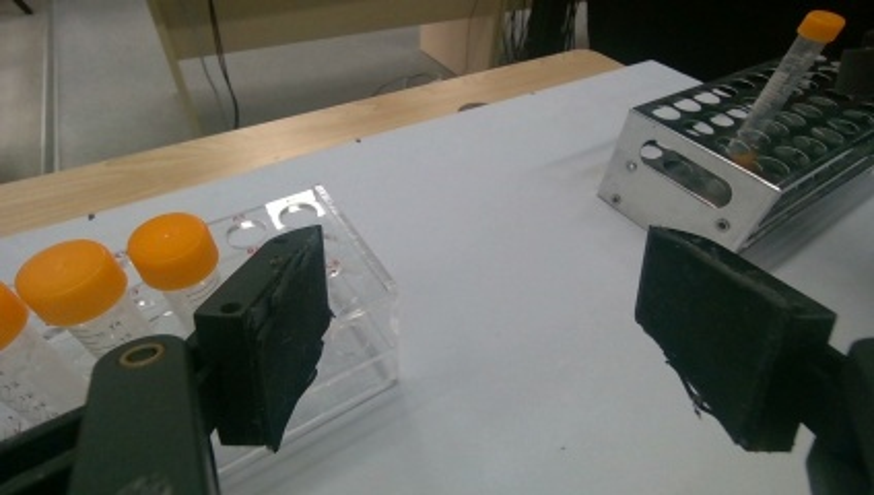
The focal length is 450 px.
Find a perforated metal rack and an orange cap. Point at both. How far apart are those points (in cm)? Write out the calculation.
Perforated metal rack: pixel (675, 184), depth ≈ 28.8 cm
Orange cap: pixel (71, 281), depth ≈ 11.0 cm
Gap across the image ≈ 25.0 cm
Depth gap = 28.8 − 11.0 = 17.8 cm
Total distance = √(gap across the image² + depth gap²) = √(25.0² + 17.8²) = 30.7 cm
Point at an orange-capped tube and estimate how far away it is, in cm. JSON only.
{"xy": [40, 384], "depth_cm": 12.2}
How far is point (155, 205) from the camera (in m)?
0.31
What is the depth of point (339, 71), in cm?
205.7
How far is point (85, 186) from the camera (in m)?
0.35
